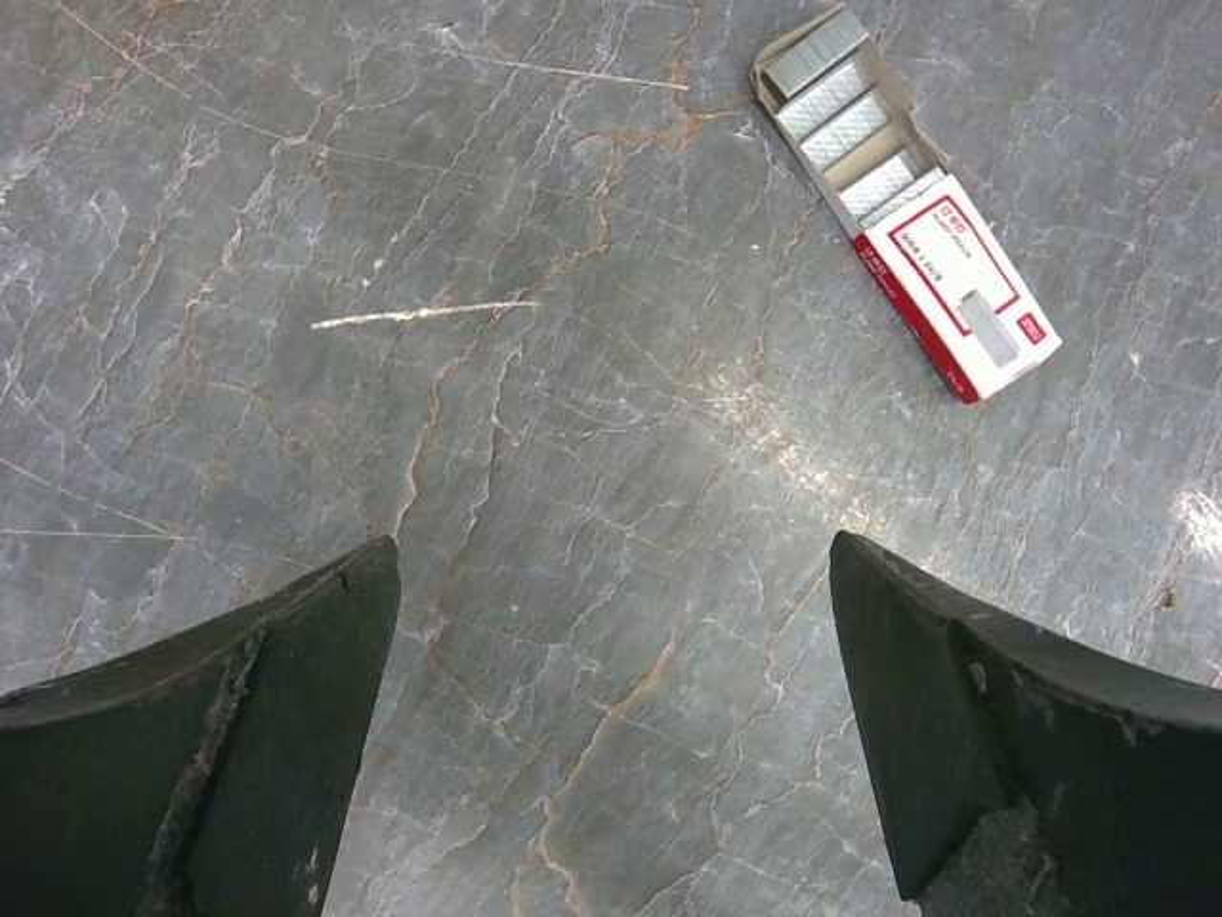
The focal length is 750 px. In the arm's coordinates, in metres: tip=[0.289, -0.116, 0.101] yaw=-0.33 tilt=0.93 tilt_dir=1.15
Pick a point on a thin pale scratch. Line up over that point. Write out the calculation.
Thin pale scratch: at (482, 306)
Spot straight below the gripper: (581, 536)
Offset right in the picture ~ -0.031 m
Offset up in the picture ~ 0.073 m
Picture right, in the arm's axes = (cos(yaw), sin(yaw)) = (cos(-0.33), sin(-0.33)) = (0.946, -0.324)
Picture up, in the arm's axes = (-sin(yaw), cos(yaw)) = (0.324, 0.946)
Move = offset right * picture right + offset up * picture up = -0.031 * (0.946, -0.324) + 0.073 * (0.324, 0.946) = (-0.006, 0.079) m
Target = tip + move = (0.289, -0.116) + (-0.006, 0.079) = (0.283, -0.037) m
Distance to move = sqrt((-0.006)**2 + 0.079**2) = 0.079 m
Lined up before the move (within 0.02 m)? 0.079 >= 0.02, so no
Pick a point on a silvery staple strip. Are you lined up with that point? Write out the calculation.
Silvery staple strip: at (867, 115)
Spot straight below the gripper: (581, 536)
Offset right in the picture ~ 0.099 m
Offset up in the picture ~ 0.143 m
Picture right, in the arm's axes = (cos(yaw), sin(yaw)) = (cos(-0.33), sin(-0.33)) = (0.946, -0.324)
Picture up, in the arm's axes = (-sin(yaw), cos(yaw)) = (0.324, 0.946)
Move = offset right * picture right + offset up * picture up = 0.099 * (0.946, -0.324) + 0.143 * (0.324, 0.946) = (0.140, 0.103) m
Target = tip + move = (0.289, -0.116) + (0.140, 0.103) = (0.429, -0.013) m
Distance to move = sqrt(0.140**2 + 0.103**2) = 0.174 m
Lined up (within 0.02 m)? 0.174 >= 0.02, so no
